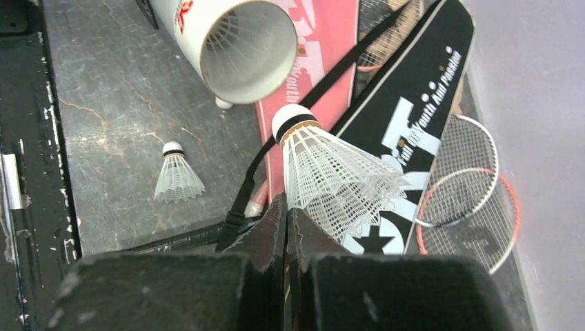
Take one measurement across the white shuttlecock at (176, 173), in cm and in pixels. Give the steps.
Physical size ≈ 4.9 cm
Edge pixels: (160, 170), (198, 178)
Size in the image = √((198 − 160)² + (178 − 170)²) = 39 px
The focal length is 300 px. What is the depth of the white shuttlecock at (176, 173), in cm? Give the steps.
Depth = focal length × physical size / size in the image = 300 × 4.9 / 39 = 37.7 cm
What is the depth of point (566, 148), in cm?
48.6
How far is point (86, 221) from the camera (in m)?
0.39
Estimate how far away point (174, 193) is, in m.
0.40
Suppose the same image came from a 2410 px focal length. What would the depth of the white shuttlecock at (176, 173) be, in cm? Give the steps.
Depth = focal length × physical size / size in the image = 2410 × 4.9 / 39 = 302.8 cm
